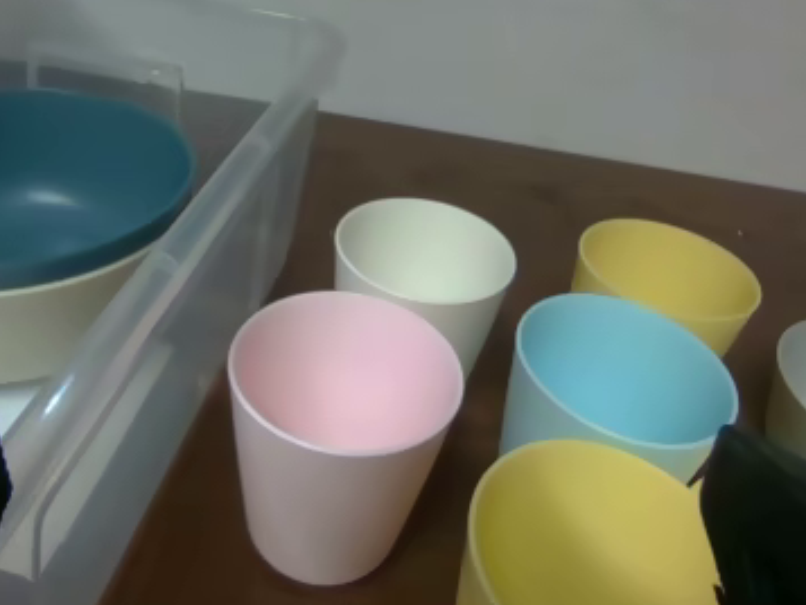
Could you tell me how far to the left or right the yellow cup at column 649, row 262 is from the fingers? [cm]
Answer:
The arm's lateral step to align the jaws with the yellow cup at column 649, row 262 is 14.5 centimetres to the right.
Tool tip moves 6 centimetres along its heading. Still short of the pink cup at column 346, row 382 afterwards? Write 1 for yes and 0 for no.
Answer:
1
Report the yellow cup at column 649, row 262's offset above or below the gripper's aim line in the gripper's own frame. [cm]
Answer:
The gripper's vertical error to the yellow cup at column 649, row 262, expressed in its own frame, is 9.7 centimetres down.
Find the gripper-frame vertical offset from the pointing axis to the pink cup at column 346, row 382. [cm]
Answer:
The up/down move of the end effector in its own frame that lines it up with the pink cup at column 346, row 382 is 10.7 centimetres down.
